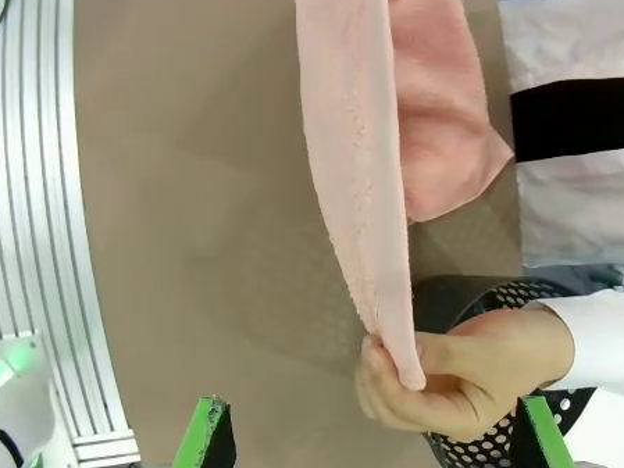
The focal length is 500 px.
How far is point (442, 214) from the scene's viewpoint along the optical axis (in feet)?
2.226

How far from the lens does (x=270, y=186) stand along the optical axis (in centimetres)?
62.1

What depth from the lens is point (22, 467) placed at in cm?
53.9

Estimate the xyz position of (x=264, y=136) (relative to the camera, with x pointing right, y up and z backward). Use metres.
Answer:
(-0.059, 0.121, -0.614)

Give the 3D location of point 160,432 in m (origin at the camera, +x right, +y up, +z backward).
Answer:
(-0.204, -0.257, -0.608)

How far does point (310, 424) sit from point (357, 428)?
7.1 cm

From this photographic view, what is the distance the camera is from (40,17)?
654 millimetres

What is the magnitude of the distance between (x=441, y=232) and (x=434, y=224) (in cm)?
1.6

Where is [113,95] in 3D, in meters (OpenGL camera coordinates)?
(-0.243, 0.171, -0.567)

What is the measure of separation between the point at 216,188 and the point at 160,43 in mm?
196

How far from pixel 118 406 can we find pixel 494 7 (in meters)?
0.845

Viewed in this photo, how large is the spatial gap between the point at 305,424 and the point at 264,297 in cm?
18.7

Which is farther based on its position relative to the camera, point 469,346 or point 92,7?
point 92,7

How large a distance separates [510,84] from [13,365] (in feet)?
2.844

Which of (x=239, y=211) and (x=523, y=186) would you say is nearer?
(x=239, y=211)

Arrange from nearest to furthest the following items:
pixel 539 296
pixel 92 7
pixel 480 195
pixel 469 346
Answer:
pixel 469 346 → pixel 539 296 → pixel 92 7 → pixel 480 195

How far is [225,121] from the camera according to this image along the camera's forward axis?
0.602 meters

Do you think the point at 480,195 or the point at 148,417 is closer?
the point at 148,417

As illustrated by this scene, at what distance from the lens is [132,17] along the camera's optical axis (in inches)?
22.22

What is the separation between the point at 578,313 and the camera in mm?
324

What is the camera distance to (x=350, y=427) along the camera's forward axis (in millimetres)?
671

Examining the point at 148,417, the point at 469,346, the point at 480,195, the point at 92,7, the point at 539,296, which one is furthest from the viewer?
the point at 480,195

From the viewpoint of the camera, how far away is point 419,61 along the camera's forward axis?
60.2cm
